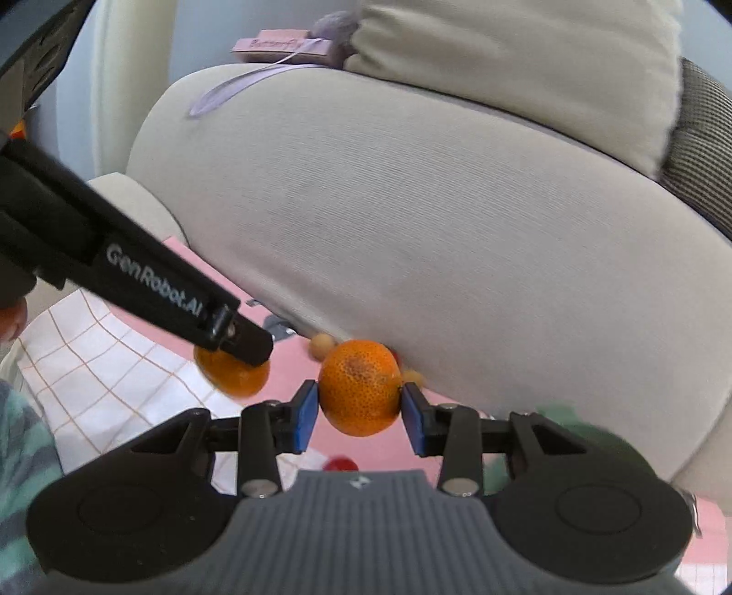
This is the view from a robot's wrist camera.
Operator: How far off is the white checked cloth at (100, 362) from whoever took this picture? [inches]
Robot: Estimated at 9.9 inches.
Operator: Would the spot at (114, 185) be farther from the viewpoint than the spot at (447, 355)? (yes/no)
Robot: yes
Operator: Give the depth of the spot at (329, 249) relative to the camera. [inches]
Robot: About 12.5 inches from the camera.
Operator: Estimate the distance that separates the spot at (114, 185) and the spot at (329, 249). [inches]
Robot: 15.7 inches or so.
Operator: Tell me the distance between the camera and the spot at (210, 170). [inches]
Robot: Maybe 14.0 inches.
Operator: Checking: how far is the spot at (447, 210) from the white checked cloth at (100, 362)? [inches]
Robot: ~13.7 inches
Operator: Say the depth of the spot at (307, 258). [inches]
Robot: It's roughly 12.9 inches from the lens.
Operator: For this image, determine the depth of the spot at (402, 431). [inches]
Robot: It's roughly 11.4 inches from the lens.
